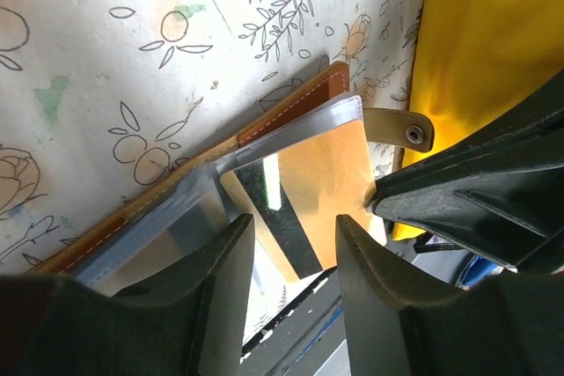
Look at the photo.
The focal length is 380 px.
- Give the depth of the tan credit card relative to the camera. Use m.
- approximately 0.15 meters
